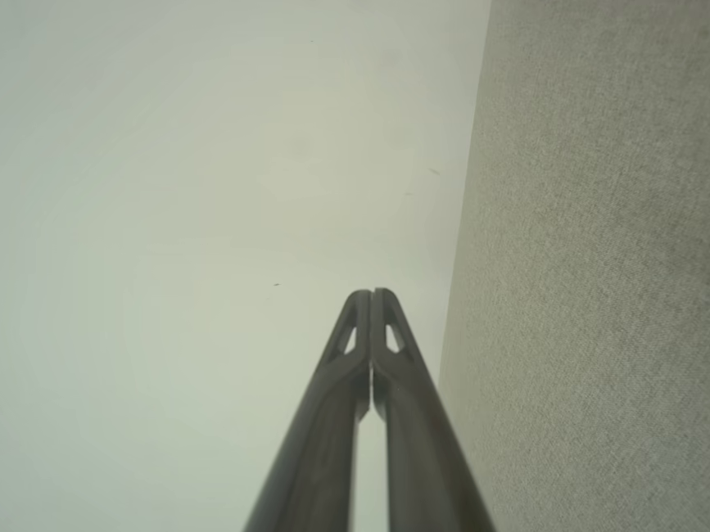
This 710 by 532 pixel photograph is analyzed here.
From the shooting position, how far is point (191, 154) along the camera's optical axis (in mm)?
443

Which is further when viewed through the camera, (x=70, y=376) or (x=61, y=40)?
(x=70, y=376)

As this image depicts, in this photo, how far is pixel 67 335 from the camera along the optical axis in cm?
50.5

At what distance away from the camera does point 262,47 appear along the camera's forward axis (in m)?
0.421

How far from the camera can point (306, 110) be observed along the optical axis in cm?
43.9

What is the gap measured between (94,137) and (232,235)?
6.43 inches

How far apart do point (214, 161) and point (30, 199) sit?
0.204 metres

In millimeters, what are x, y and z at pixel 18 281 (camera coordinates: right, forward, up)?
(-390, 486, -18)

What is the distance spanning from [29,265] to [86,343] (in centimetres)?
10.8

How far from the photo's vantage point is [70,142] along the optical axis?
1.433 feet

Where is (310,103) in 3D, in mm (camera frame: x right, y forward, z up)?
(-46, 437, 171)

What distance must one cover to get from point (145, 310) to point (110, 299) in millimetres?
39

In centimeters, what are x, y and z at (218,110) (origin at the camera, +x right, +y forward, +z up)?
(-14.0, 43.4, 16.0)

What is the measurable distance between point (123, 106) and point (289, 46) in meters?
0.176

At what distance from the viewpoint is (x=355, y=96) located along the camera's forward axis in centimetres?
43.7

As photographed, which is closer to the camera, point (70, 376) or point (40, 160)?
point (40, 160)

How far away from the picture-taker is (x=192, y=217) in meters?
0.464

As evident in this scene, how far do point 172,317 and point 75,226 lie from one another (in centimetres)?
14.2

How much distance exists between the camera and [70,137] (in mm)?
435

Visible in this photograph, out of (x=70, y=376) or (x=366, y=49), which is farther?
(x=70, y=376)

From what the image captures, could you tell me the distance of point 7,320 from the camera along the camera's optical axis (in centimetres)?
50.1
